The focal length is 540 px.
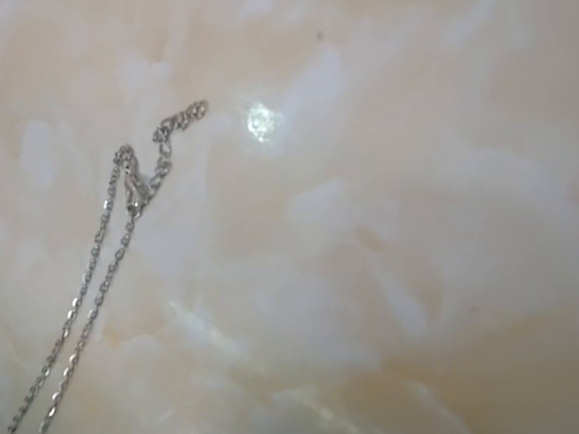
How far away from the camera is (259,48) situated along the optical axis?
11.8 centimetres

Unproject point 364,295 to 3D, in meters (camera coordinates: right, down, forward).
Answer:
(0.012, 0.013, 0.104)

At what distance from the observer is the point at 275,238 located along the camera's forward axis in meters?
0.11

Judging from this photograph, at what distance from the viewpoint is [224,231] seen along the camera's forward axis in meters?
0.12

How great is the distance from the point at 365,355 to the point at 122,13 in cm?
9.7

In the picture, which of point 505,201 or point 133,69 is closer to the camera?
point 505,201

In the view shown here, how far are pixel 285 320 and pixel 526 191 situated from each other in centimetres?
4.5

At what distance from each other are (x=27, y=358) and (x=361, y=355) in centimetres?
9.0

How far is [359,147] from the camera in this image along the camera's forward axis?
0.11 meters

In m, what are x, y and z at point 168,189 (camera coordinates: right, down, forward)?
(-0.029, -0.006, 0.124)

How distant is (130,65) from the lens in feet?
0.44

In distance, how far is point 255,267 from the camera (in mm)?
113

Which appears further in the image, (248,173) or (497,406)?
(248,173)

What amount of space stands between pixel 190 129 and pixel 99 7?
4.8cm

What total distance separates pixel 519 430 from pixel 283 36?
0.08 metres

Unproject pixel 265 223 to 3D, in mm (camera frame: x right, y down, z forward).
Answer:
(-6, 1, 114)

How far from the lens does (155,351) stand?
120mm

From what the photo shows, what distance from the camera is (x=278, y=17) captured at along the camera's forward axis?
117 mm

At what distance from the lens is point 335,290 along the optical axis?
0.349ft

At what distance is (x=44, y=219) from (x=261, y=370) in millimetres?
73
